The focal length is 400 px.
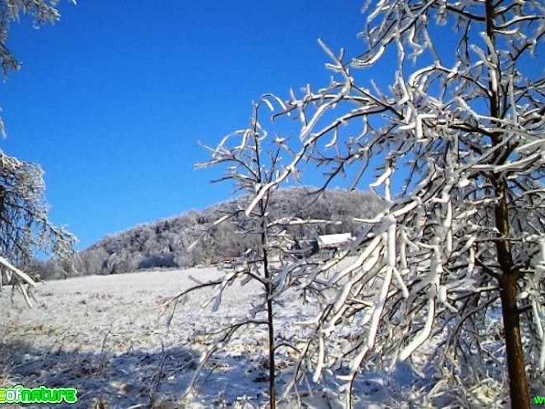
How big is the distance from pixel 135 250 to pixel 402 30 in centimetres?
6045

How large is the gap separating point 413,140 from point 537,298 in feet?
3.56

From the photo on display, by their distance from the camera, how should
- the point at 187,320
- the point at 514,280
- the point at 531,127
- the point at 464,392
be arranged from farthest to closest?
the point at 187,320
the point at 464,392
the point at 514,280
the point at 531,127

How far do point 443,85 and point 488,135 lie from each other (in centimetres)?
50

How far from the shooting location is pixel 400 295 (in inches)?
99.4

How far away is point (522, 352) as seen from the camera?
2.71 metres

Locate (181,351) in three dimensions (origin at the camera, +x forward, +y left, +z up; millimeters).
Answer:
(8267, 1855, -3035)

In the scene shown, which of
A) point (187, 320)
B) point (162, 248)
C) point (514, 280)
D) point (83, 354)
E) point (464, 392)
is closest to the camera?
point (514, 280)

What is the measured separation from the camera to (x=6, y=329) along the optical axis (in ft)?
33.8

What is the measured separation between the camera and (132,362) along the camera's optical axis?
7874mm

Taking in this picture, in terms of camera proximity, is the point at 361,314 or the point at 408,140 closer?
the point at 408,140

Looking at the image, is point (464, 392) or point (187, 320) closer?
point (464, 392)

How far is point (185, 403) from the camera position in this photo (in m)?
5.86

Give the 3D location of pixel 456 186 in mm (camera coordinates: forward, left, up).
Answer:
(1988, -949, 95)

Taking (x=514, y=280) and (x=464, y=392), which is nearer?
(x=514, y=280)

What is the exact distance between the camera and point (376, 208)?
3.16m

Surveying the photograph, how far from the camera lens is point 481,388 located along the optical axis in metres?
4.85

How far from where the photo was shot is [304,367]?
3.00 m

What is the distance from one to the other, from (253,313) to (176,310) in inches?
343

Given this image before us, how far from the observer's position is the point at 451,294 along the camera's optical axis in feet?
9.71

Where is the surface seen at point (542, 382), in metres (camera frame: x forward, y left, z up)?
(4.49, -3.18, -2.09)

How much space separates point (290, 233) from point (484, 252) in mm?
2293

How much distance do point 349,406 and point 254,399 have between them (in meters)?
4.36
